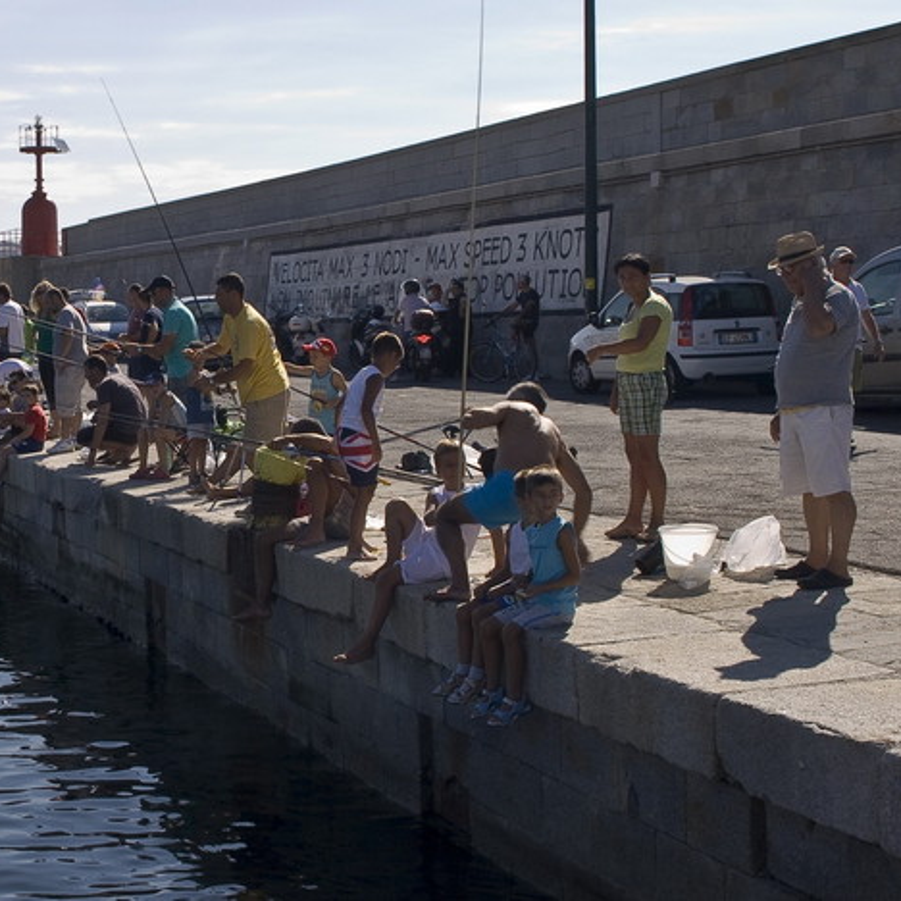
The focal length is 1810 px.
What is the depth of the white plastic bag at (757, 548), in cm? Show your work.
Endpoints: (762, 516), (761, 581)
Actual size ≈ 28.8 cm
Apparent size = √((762 - 761)² + (581 - 516)²) = 65 px
Depth = focal length · actual size / apparent size = 1810 · 28.8 / 65 = 802.0 cm
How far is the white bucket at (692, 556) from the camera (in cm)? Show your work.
Endpoints: (688, 523), (688, 579)
Actual size ≈ 24.9 cm
Apparent size = 579 - 523 = 56 px
Depth = focal length · actual size / apparent size = 1810 · 24.9 / 56 = 804.8 cm
